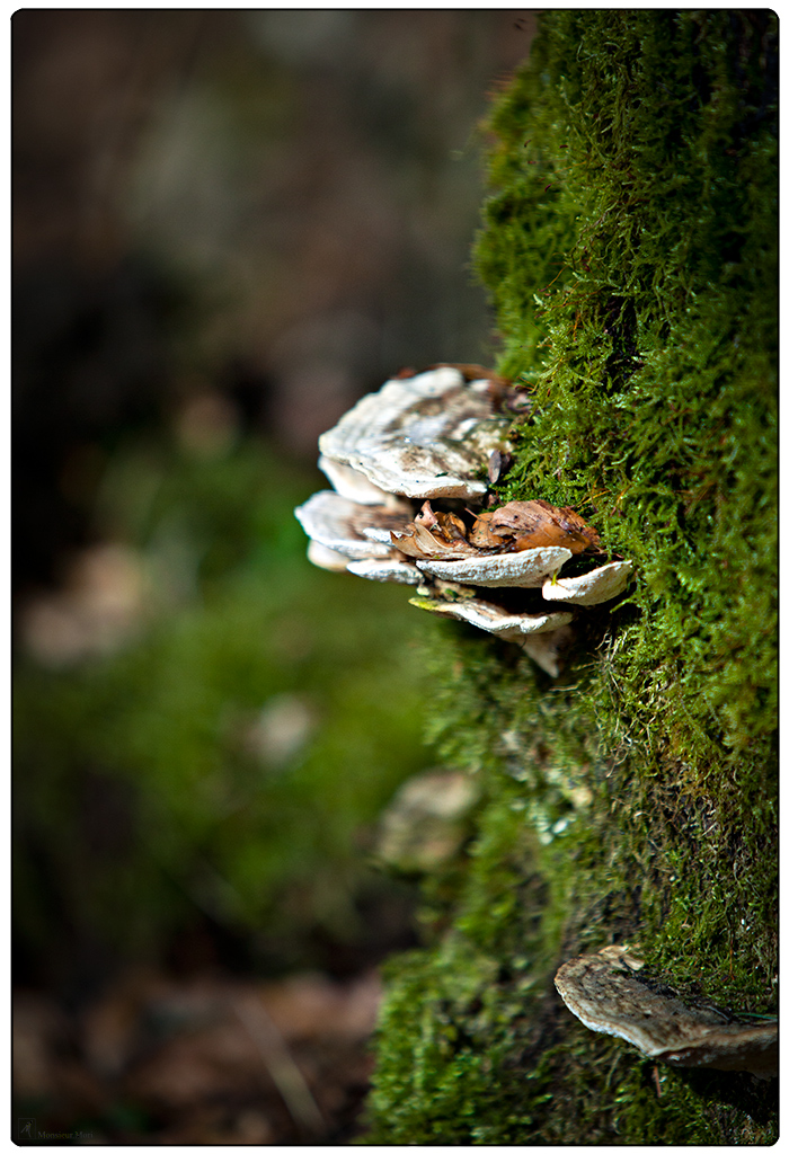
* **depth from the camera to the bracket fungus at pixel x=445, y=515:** 322 mm
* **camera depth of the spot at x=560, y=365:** 330 mm
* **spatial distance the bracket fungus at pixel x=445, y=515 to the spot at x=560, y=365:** 80 mm
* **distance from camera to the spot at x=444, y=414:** 345 mm
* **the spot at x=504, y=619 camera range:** 308 mm
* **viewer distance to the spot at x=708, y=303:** 300 mm
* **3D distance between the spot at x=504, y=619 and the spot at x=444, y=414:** 97 mm
